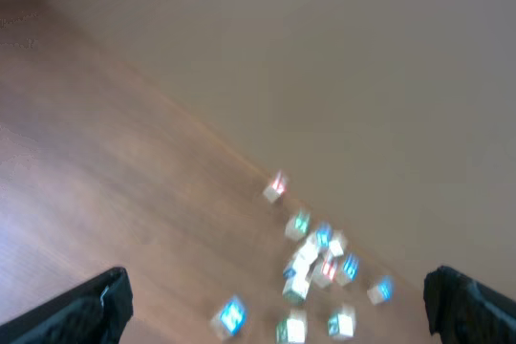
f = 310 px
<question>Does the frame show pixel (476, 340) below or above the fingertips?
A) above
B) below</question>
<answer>B</answer>
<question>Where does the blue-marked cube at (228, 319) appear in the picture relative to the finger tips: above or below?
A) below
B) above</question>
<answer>A</answer>
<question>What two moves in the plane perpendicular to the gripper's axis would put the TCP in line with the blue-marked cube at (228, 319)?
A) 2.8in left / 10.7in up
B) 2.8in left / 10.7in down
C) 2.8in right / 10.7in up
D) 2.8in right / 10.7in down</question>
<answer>B</answer>
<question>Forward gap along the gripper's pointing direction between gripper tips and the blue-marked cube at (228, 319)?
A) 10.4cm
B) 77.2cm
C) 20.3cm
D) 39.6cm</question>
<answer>C</answer>
